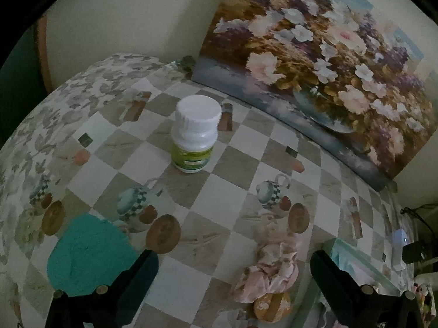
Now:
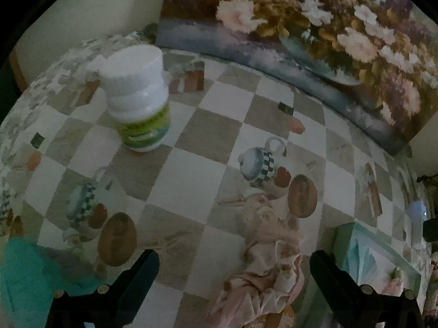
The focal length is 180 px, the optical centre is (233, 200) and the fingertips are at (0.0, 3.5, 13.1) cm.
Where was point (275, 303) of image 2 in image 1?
[279, 284]
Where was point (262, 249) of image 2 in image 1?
[271, 248]
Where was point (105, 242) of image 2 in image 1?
[153, 235]
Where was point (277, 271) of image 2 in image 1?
[280, 264]
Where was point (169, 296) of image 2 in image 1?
[201, 279]
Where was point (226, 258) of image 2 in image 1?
[244, 254]
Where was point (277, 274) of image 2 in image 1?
[280, 266]
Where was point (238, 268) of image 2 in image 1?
[252, 262]
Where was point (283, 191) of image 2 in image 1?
[285, 213]
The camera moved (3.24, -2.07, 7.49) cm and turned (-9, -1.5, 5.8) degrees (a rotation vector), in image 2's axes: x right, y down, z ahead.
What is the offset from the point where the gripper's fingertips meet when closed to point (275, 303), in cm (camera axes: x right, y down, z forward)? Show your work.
In image 1: (279, 284)
Lens distortion: large, but it mostly cancels out here
Corrected for the turn = (279, 284) rotated by (9, 1.5, -5.8) degrees = (288, 247)
Parallax in y = 247 − 303 = -56 px
Pixels from centre = 247 − 200 = 47 px
Depth = (focal length × move down − pixels from centre × move ahead) / parallax = (180 × (-2.07) − 47 × 7.49) / (-56) = (-372.6 − 352.03) / (-56) = -724.63 / (-56) = 12.9 cm
Right of the camera ≈ 3.5 cm
Down from the camera ≈ 8.6 cm
From the fingertips = (right, down, depth) − fingertips = (3.5, 8.6, 12.9) − (0.0, 3.5, 13.1) = (3.5, 5.1, -0.2) cm
Is that point where the fingertips would close? no
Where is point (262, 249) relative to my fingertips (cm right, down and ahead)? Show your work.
In image 1: (271, 248)
Lens distortion: small
Corrected for the turn = (271, 248) rotated by (9, 1.5, -5.8) degrees = (278, 215)
Parallax in y = 215 − 249 = -34 px
Pixels from centre = 215 − 200 = 15 px
Depth = (focal length × move down − pixels from centre × move ahead) / parallax = (180 × (-2.07) − 15 × 7.49) / (-34) = (-372.6 − 112.35) / (-34) = -484.95 / (-34) = 14.3 cm
Right of the camera = (x − centre x) × depth / focal length = (262 − 233) × 14.3 / 180 = 2.3 cm
Down from the camera = (y − centre y) × depth / focal length = (249 − 200) × 14.3 / 180 = 3.9 cm
From the fingertips = (right, down, depth) − fingertips = (2.3, 3.9, 14.3) − (0.0, 3.5, 13.1) = (2.3, 0.4, 1.2) cm
Is that point where the fingertips would close? maybe
